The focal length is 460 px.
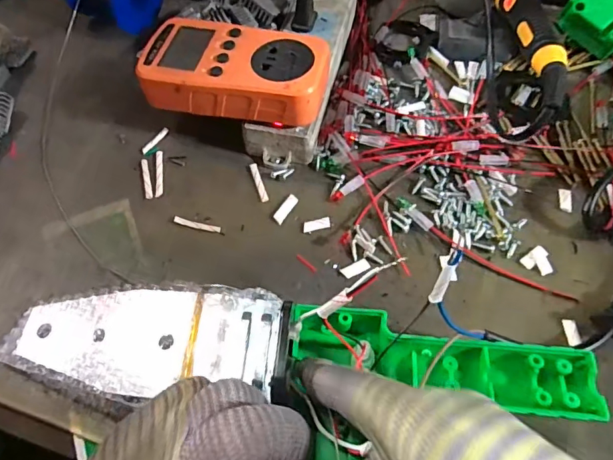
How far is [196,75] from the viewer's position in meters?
0.298

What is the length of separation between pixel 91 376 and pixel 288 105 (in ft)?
0.654

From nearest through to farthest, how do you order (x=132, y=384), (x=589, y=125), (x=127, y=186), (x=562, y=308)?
(x=132, y=384) < (x=562, y=308) < (x=127, y=186) < (x=589, y=125)

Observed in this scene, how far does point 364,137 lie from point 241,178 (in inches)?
3.79

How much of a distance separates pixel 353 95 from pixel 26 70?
0.296m

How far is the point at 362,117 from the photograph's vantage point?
0.361m

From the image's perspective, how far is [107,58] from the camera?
16.11 inches

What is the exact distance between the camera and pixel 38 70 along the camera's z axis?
1.288ft

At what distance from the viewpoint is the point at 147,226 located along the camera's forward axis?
1.029 ft

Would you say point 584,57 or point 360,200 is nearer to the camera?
point 360,200

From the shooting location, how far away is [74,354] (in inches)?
9.81

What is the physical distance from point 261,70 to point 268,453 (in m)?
0.230

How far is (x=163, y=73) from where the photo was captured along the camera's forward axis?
0.986ft

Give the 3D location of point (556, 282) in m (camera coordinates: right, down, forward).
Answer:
(0.156, 0.032, 0.304)

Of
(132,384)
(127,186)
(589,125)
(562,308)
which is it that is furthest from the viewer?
(589,125)

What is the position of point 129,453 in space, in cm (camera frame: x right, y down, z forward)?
(-7.3, 9.2, 18.7)

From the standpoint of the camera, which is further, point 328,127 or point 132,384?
point 328,127

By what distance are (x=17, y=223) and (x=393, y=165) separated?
0.894 feet

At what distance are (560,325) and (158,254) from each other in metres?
0.255

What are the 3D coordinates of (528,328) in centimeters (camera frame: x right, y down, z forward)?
(13.1, 5.8, 28.9)

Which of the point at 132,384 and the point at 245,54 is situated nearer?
the point at 132,384

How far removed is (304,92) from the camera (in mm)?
291

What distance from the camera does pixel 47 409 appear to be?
254 millimetres
